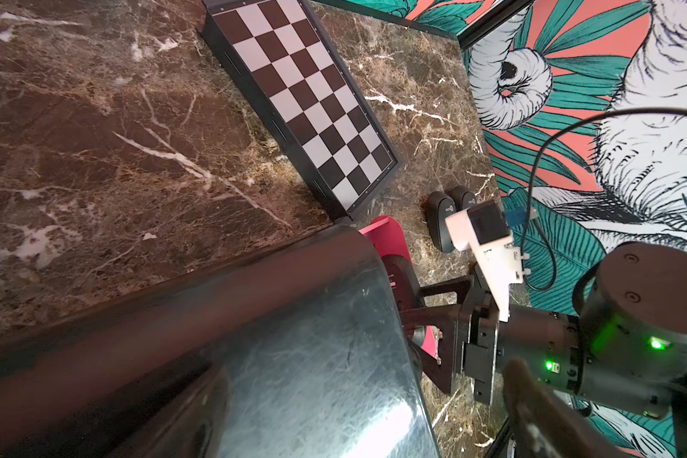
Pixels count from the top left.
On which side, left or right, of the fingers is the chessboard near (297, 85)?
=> Left.
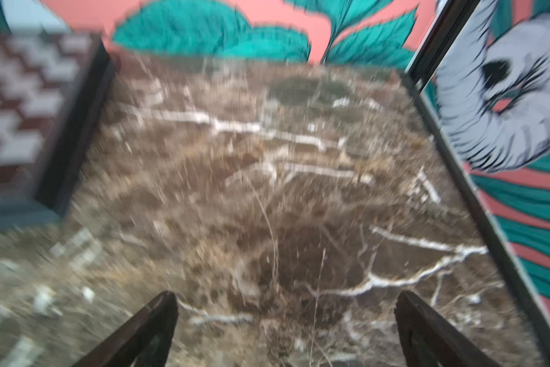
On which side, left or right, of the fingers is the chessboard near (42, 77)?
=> Left.
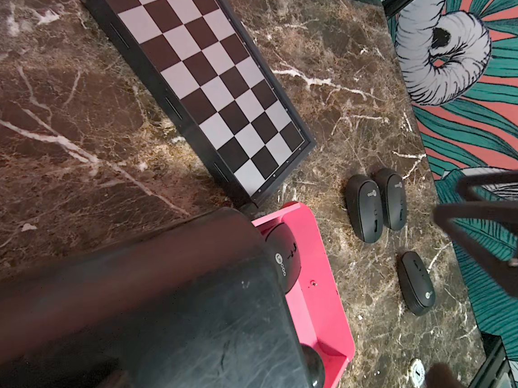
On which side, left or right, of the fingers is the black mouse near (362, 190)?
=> Right.
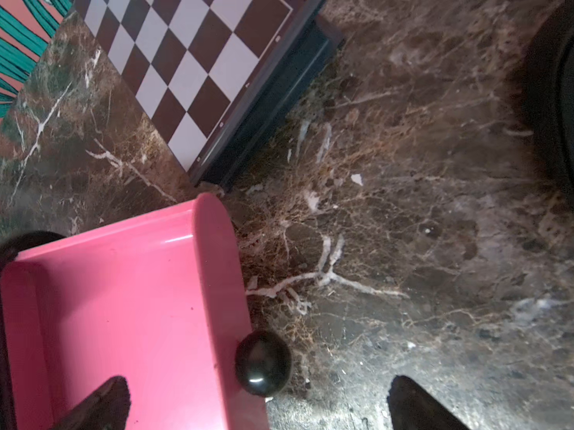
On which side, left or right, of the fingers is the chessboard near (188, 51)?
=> Left.
